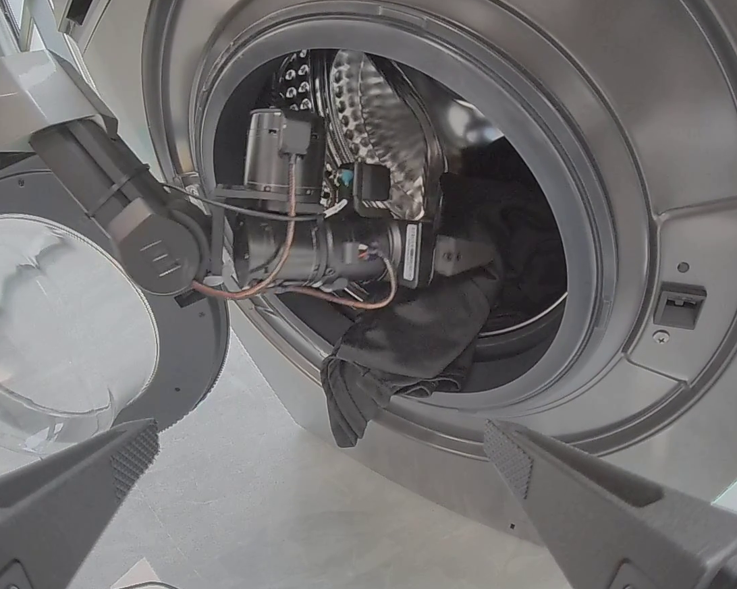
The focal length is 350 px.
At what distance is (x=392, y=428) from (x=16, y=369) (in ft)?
1.590

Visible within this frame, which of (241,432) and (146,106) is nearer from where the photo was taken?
(146,106)

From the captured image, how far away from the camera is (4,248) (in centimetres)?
24.2

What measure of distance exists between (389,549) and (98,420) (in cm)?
45.4

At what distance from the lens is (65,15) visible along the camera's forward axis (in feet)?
0.639

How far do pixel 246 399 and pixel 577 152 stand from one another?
796 mm

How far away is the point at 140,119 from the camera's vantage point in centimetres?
26.4

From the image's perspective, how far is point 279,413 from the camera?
71.7 centimetres

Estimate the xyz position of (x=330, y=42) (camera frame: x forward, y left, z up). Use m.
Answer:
(0.135, 0.014, 0.115)

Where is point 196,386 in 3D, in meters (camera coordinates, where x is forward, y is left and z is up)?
(0.409, 0.214, -0.122)

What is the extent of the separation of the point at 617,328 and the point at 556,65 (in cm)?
12.8

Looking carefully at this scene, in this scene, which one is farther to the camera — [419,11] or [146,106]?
[146,106]

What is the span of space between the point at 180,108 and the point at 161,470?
74.7 centimetres

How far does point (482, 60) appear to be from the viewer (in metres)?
0.114

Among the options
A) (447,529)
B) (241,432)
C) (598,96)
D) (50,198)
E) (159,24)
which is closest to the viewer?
(598,96)

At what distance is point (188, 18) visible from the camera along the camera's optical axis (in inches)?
6.25

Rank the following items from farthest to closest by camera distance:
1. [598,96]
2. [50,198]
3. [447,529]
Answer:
[447,529]
[50,198]
[598,96]

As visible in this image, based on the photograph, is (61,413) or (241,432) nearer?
(61,413)

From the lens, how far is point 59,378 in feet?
1.132

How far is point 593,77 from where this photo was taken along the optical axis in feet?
0.325

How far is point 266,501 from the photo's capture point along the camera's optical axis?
569 millimetres

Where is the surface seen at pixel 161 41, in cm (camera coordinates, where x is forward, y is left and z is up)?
(18.1, 14.3, 17.8)

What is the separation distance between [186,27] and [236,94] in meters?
0.058
